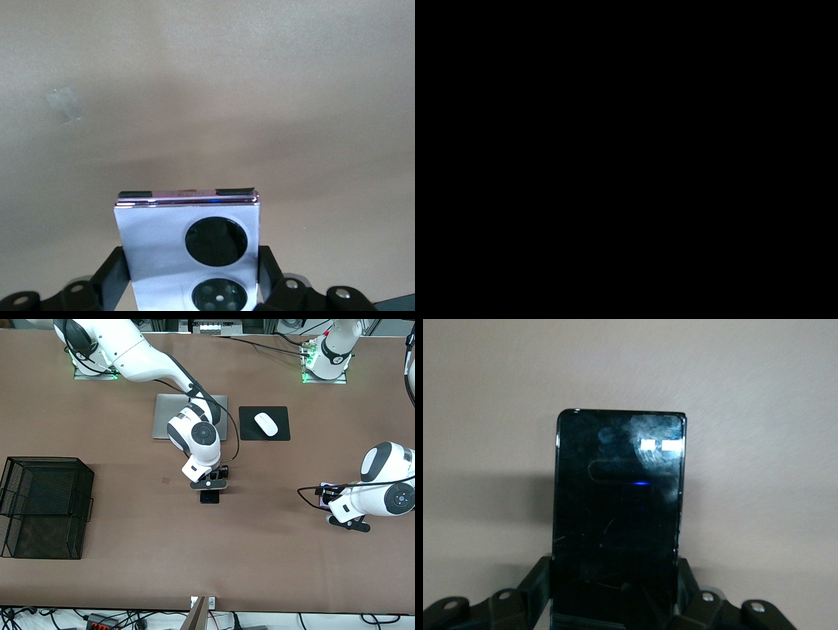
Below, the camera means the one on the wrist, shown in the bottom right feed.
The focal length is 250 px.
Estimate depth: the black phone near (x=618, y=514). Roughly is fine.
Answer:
126 mm
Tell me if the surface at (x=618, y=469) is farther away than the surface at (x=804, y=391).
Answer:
No
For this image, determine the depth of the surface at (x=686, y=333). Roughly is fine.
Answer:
148 mm
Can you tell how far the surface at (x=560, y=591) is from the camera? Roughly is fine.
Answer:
129 mm
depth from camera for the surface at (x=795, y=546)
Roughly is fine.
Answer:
153 mm
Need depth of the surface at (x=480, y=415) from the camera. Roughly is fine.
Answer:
155 mm
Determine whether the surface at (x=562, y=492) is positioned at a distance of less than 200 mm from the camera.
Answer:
Yes
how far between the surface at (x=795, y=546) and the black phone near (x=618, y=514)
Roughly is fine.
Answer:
114 mm
